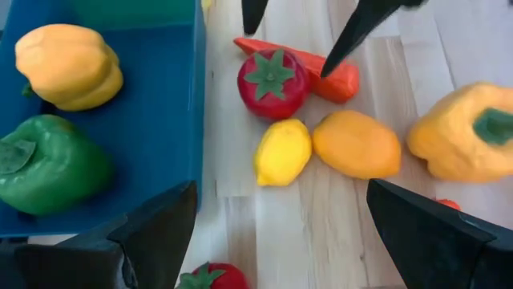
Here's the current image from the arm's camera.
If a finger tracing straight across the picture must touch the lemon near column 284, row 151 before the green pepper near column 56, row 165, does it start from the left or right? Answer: right
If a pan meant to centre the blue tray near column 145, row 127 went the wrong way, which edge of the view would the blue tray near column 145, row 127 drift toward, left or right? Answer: left
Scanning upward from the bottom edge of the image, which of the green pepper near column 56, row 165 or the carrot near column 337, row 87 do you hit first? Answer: the green pepper
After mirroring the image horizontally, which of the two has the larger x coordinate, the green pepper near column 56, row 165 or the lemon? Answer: the green pepper
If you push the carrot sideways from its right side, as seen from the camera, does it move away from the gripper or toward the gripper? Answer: toward the gripper
